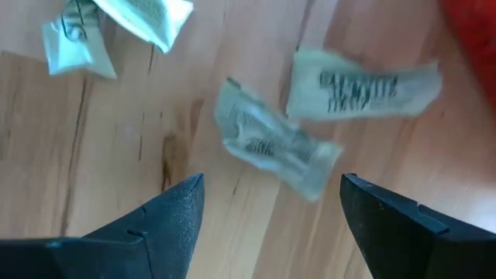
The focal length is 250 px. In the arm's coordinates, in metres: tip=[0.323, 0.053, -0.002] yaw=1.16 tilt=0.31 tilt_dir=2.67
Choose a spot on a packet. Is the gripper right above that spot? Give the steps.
Packet: pixel (264, 139)
Going straight down, the gripper lands at: (275, 179)
Gap right in the picture: about -0.005 m
Gap up in the picture: about 0.019 m
Picture right, in the arm's axes = (cos(yaw), sin(yaw)) = (cos(1.16), sin(1.16)) = (0.399, 0.917)
Picture up, in the arm's axes = (-sin(yaw), cos(yaw)) = (-0.917, 0.399)
Move = gap right * picture right + gap up * picture up = -0.005 * (0.399, 0.917) + 0.019 * (-0.917, 0.399) = (-0.019, 0.003) m
Target = tip + move = (0.323, 0.053) + (-0.019, 0.003) = (0.304, 0.056) m
Length of the move = sqrt((-0.019)^2 + 0.003^2) = 0.019 m
Lined up (within 0.02 m)? 0.019 < 0.02, so yes
